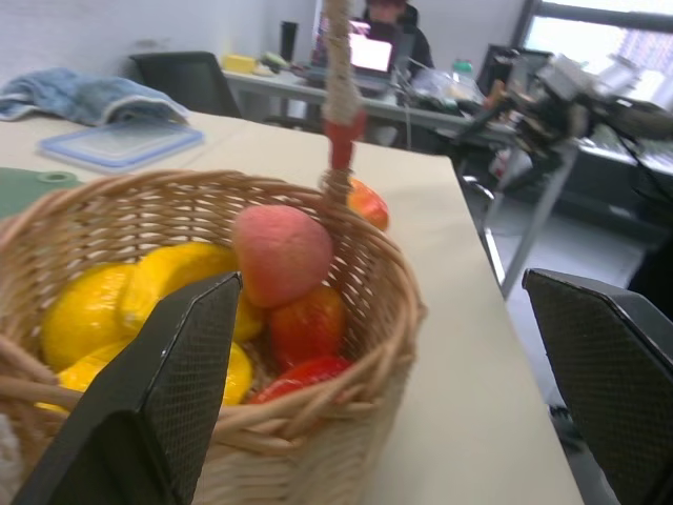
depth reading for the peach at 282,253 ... 23.9 centimeters
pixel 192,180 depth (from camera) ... 27.5 centimeters
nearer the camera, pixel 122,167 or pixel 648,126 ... pixel 648,126
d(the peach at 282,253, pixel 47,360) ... 13.4 centimeters
